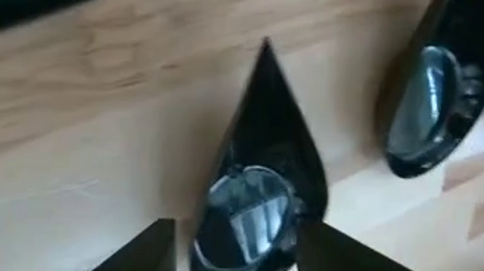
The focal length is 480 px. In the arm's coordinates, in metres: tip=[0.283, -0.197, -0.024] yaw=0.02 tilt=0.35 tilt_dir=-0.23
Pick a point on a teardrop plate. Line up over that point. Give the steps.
Teardrop plate: pixel (254, 192)
Spot straight below the gripper: (203, 193)
Offset right in the image ≈ 0.017 m
Offset up in the image ≈ -0.003 m
Image right, in the arm's axes = (cos(yaw), sin(yaw)) = (cos(0.02), sin(0.02)) = (1.000, 0.020)
Image up, in the arm's axes = (-sin(yaw), cos(yaw)) = (-0.020, 1.000)
Move = offset right × image right + offset up × image up = 0.017 × (1.000, 0.020) + (-0.003) × (-0.020, 1.000) = (0.017, -0.003) m
Goal = tip + move = (0.283, -0.197) + (0.017, -0.003) = (0.300, -0.200) m
Length of the move = √(0.017² + (-0.003)²) = 0.017 m
Already lined up (within 0.02 m)? 0.017 < 0.02, so yes
